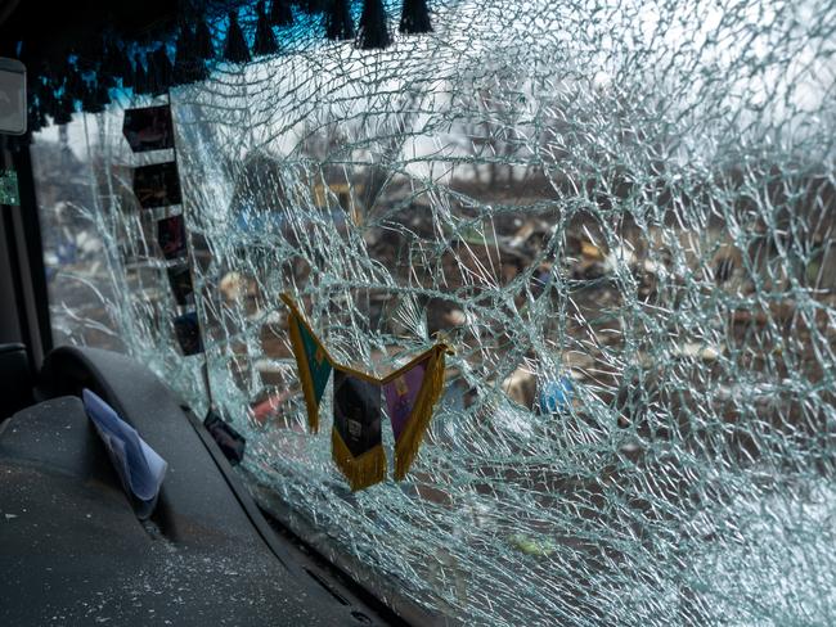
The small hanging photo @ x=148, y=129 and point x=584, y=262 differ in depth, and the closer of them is point x=584, y=262.
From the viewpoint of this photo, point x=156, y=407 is four feet away.
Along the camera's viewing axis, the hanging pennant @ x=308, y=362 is four feet out.
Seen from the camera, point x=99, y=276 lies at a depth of five feet.
